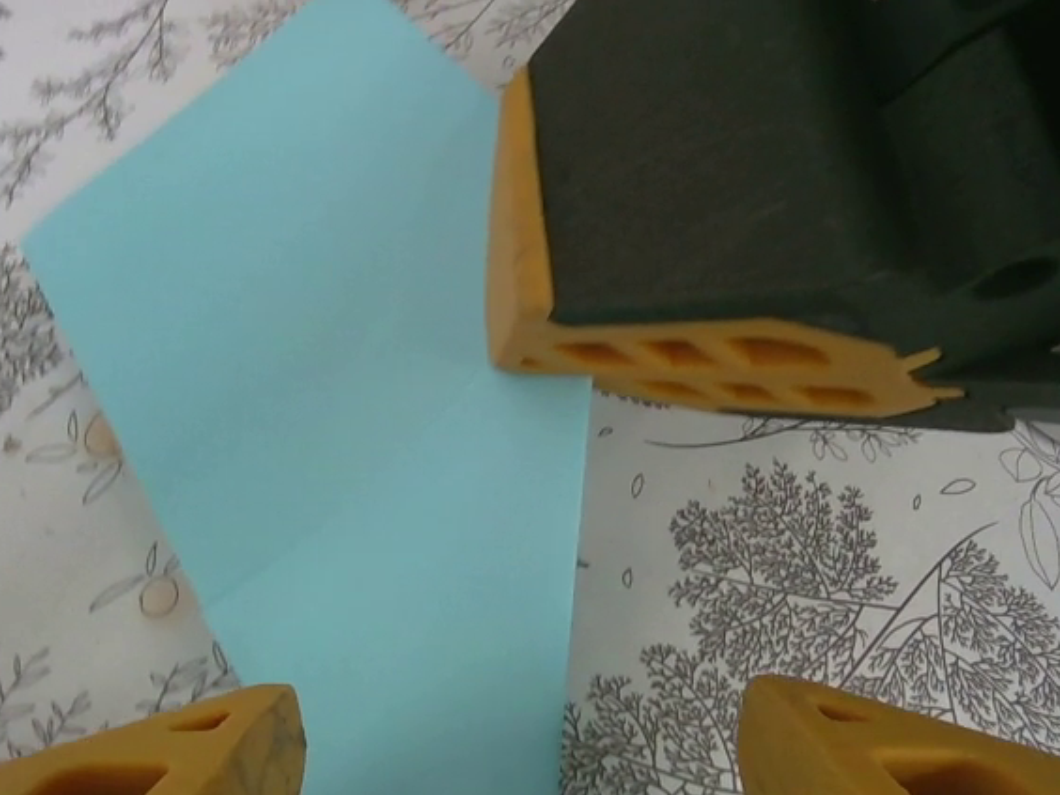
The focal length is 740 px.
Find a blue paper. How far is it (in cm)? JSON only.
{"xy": [264, 282], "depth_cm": 15.1}
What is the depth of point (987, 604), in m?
0.159
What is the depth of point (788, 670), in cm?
15.2
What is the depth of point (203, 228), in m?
0.156
